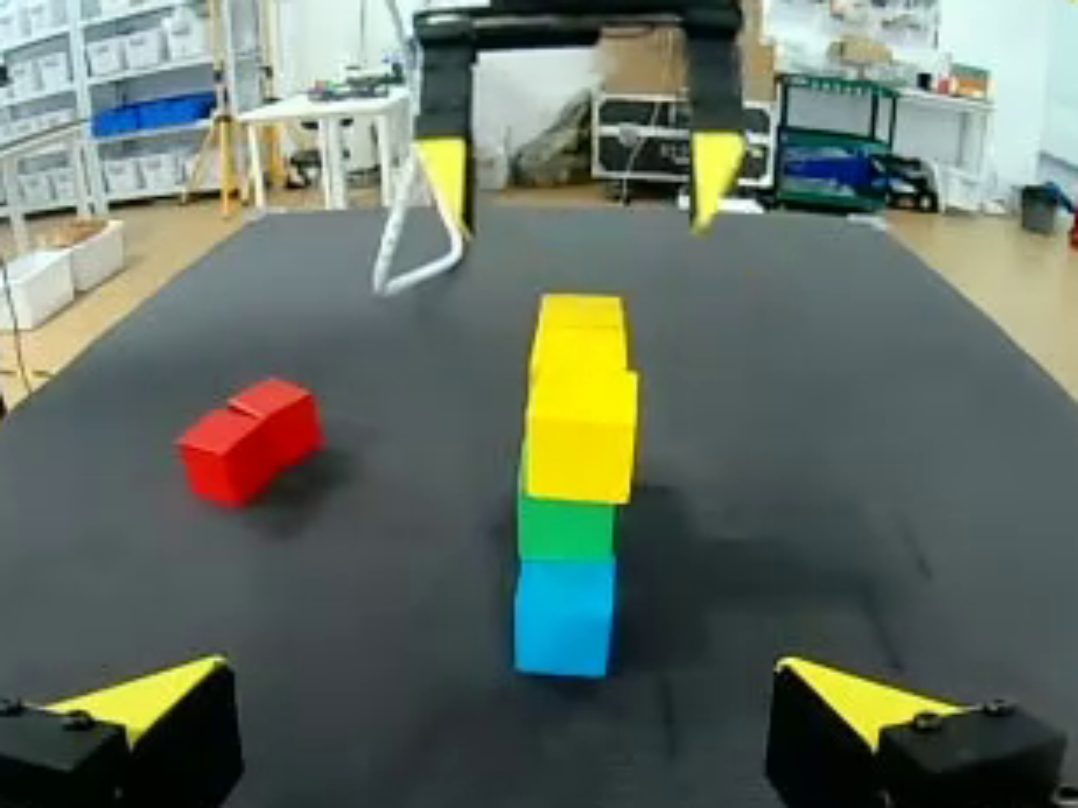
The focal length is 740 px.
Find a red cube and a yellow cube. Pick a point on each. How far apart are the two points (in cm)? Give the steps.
Red cube: pixel (232, 445), depth ≈ 30.4 cm
Yellow cube: pixel (582, 421), depth ≈ 20.3 cm
Gap across the image ≈ 14.4 cm
Depth gap = 30.4 - 20.3 = 10.1 cm
Straight-line distance = sqrt(gap across the image^2 + depth gap^2) = sqrt(14.4^2 + 10.1^2) = 17.6 cm
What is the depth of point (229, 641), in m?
0.242
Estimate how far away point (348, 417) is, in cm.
38.1
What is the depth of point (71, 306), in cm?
272.6
